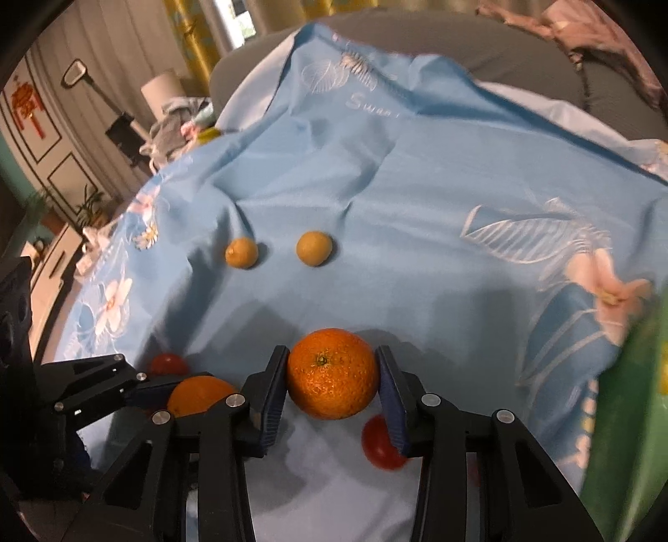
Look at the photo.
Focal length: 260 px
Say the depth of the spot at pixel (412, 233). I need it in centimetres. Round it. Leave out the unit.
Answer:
17
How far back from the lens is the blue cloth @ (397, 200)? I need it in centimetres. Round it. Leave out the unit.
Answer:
17
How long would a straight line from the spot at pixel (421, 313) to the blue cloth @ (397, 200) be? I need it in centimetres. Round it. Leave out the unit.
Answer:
8
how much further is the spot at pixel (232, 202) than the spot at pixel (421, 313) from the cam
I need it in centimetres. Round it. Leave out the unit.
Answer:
6
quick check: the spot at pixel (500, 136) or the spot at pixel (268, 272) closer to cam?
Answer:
spot at pixel (268, 272)
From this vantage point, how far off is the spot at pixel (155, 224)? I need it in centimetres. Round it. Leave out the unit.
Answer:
28
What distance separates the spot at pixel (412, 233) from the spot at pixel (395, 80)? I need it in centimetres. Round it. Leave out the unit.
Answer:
28
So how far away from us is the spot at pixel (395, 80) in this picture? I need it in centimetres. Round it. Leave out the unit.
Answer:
27
